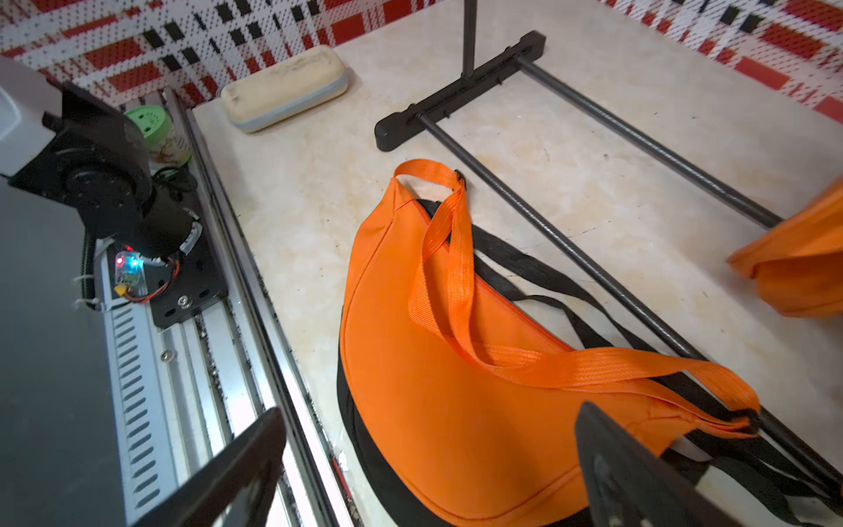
[INFO] the bag located at (470, 388) from gripper fingertips (m): 0.155
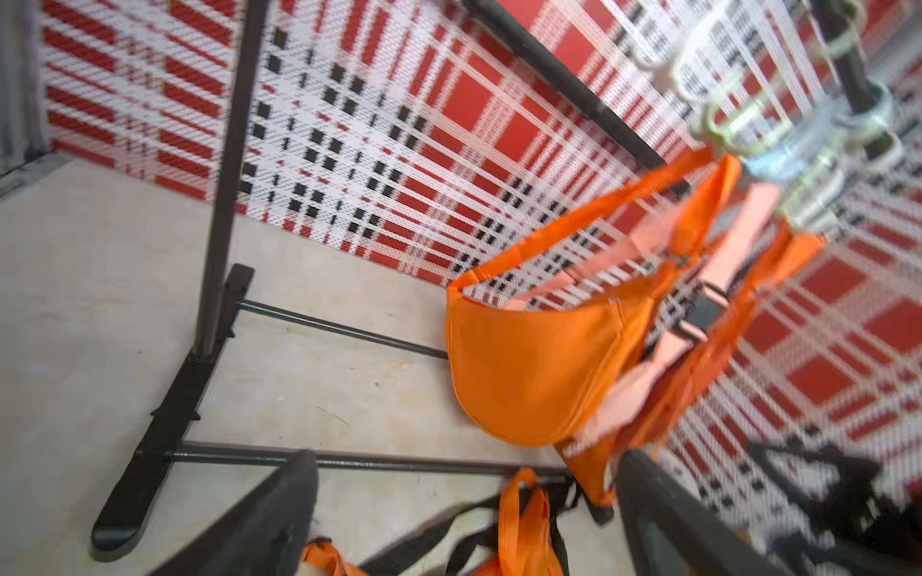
[INFO] the orange bag located at (536, 365) from gripper fingertips (m): 0.341
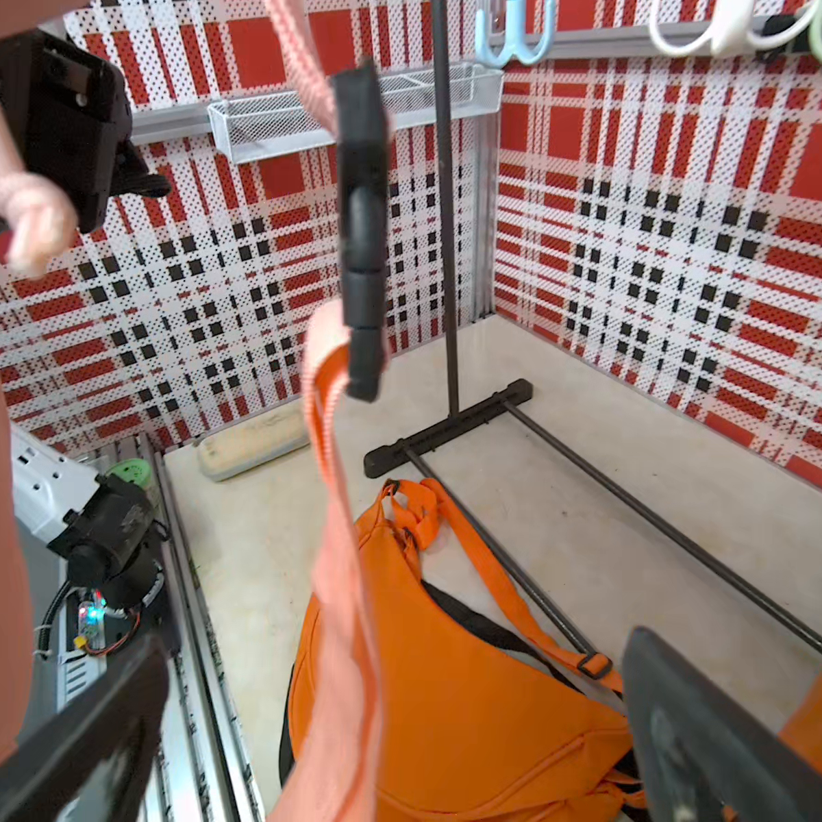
[INFO] the bag located at (497, 743) from gripper fingertips (m): 0.362
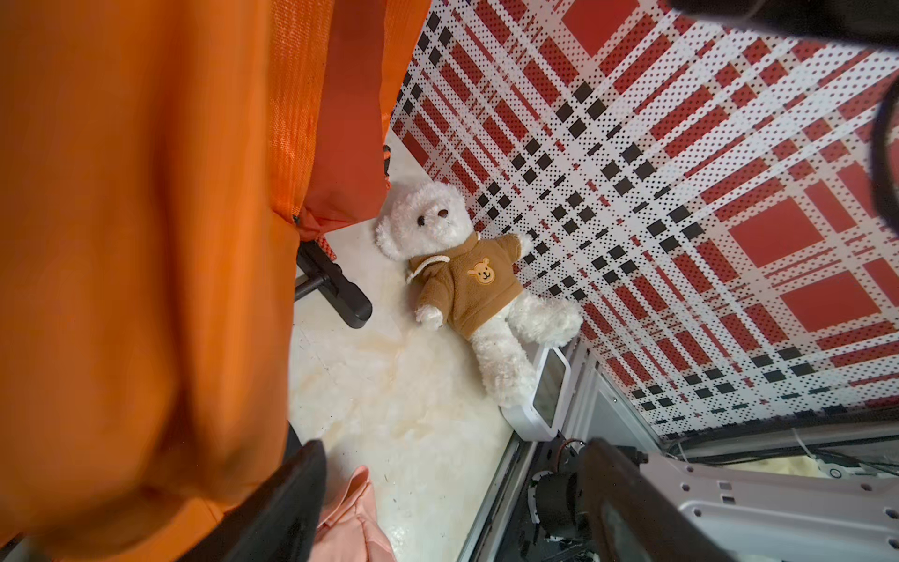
[INFO] the white teddy bear from gripper fingertips (m): 0.324
